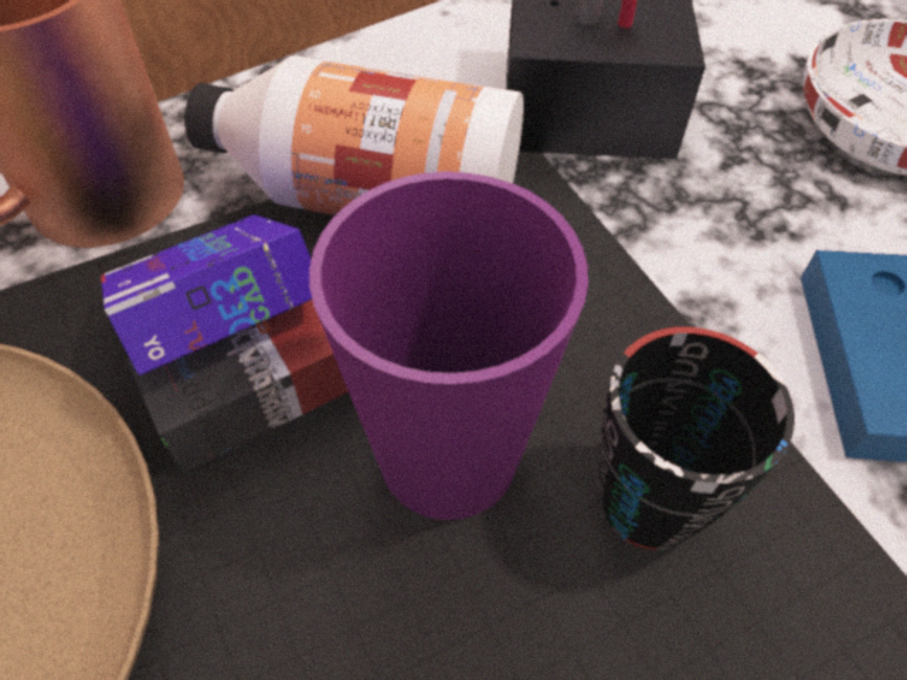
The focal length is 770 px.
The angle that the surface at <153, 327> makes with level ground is 53°.
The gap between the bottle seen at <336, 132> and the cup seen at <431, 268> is 62 millimetres.
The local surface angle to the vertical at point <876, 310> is 90°.
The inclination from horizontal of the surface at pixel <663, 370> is 86°.
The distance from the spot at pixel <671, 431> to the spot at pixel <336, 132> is 177 millimetres.
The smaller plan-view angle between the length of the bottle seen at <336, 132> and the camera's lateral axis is 14°.
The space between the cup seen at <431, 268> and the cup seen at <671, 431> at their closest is 16 millimetres.
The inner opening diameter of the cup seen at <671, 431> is 48 millimetres.
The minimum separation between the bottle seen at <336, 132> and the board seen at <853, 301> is 137 millimetres.
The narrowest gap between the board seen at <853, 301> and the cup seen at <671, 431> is 58 millimetres.
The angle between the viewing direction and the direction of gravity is 36°.
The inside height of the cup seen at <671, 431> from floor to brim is 68 millimetres.
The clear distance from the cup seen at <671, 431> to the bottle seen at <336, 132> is 98 millimetres.
